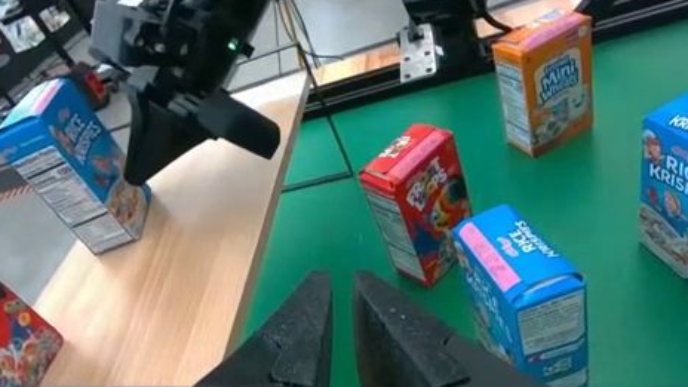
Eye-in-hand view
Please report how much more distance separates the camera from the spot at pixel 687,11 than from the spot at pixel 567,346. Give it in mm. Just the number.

324

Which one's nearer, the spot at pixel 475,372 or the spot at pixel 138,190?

spot at pixel 475,372

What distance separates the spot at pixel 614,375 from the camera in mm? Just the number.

333

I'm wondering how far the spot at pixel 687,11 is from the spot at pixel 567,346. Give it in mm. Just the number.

523

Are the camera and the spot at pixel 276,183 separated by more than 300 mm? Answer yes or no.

Yes.

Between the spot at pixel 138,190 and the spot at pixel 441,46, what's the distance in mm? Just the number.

455

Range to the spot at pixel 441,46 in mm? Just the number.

672

